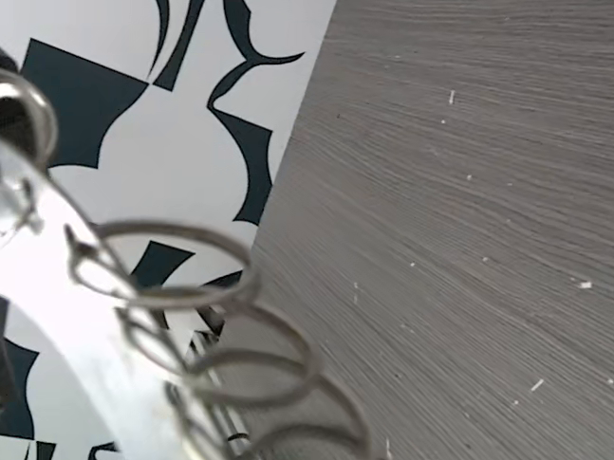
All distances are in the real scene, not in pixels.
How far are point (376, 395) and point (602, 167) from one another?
21.6 centimetres

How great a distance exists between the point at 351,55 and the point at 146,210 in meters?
0.291

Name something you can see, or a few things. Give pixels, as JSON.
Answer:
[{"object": "band", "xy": [141, 407]}]

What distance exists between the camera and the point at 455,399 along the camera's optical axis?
417 millimetres

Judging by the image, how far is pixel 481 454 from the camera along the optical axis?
391 millimetres

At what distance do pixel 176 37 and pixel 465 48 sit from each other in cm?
34.5

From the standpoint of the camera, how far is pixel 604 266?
0.351 m

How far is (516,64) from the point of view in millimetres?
434

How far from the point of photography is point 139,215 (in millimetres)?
731

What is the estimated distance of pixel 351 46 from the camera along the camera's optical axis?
24.95 inches

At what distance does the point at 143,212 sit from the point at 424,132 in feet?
1.206

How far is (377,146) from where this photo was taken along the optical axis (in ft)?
1.817

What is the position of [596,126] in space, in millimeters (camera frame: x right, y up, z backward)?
(158, 56, -373)

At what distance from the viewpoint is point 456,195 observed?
0.457m

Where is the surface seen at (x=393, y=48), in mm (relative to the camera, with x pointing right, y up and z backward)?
(72, 153, -567)
